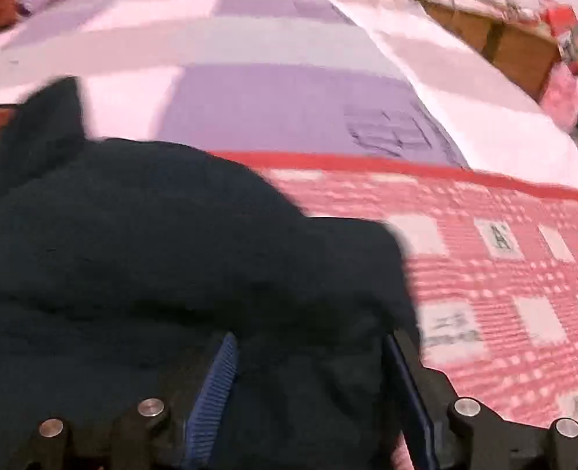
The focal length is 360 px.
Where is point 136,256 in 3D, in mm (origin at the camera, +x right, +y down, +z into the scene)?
(-74, 10, 161)

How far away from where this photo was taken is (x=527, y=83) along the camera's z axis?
1.47 m

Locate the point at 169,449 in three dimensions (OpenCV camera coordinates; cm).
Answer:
(-2.5, 4.4, 6.1)

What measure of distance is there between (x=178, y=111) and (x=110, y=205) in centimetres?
19.5

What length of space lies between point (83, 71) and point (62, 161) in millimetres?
318

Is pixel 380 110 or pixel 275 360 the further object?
pixel 380 110

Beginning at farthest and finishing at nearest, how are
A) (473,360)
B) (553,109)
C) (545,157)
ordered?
(553,109) > (545,157) > (473,360)

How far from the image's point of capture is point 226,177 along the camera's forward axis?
22.2 cm

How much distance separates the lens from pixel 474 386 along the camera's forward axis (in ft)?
0.55

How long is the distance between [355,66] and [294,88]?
0.14 m

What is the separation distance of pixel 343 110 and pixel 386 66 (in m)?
0.20

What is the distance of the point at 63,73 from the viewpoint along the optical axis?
44.2 centimetres

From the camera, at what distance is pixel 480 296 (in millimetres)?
215

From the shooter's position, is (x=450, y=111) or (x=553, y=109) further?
(x=553, y=109)

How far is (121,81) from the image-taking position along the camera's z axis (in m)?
0.41

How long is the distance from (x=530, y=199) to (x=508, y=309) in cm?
16.6

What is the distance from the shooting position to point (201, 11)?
26.57 inches

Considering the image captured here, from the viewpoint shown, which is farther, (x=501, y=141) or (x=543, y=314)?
(x=501, y=141)

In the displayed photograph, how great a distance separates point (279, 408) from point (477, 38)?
1.75m

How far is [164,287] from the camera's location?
0.508 ft

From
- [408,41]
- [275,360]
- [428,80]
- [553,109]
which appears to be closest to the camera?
[275,360]

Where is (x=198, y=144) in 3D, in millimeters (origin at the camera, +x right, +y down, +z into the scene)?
(-83, -82, 309)

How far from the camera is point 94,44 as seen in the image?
53.4 centimetres
